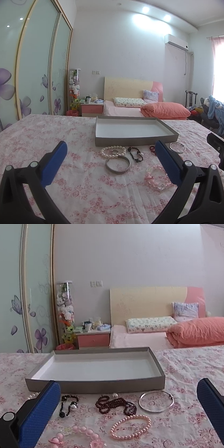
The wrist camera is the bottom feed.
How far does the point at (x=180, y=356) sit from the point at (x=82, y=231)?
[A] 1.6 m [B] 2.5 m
B
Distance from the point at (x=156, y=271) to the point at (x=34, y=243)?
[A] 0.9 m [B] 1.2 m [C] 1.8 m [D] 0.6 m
C
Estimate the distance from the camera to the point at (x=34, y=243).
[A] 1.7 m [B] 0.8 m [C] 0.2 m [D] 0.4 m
A
